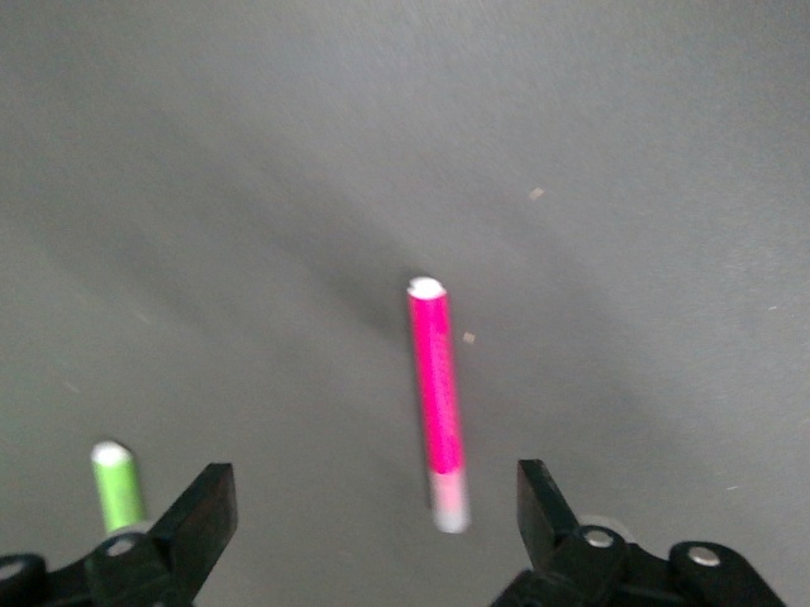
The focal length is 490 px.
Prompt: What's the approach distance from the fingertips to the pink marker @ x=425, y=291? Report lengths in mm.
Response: 63 mm

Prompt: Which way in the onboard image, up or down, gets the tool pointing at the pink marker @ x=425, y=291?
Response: Up

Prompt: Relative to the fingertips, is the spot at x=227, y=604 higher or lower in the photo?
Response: Lower

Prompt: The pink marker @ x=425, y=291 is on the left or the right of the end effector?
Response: Right

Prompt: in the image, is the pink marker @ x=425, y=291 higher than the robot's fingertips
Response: Yes

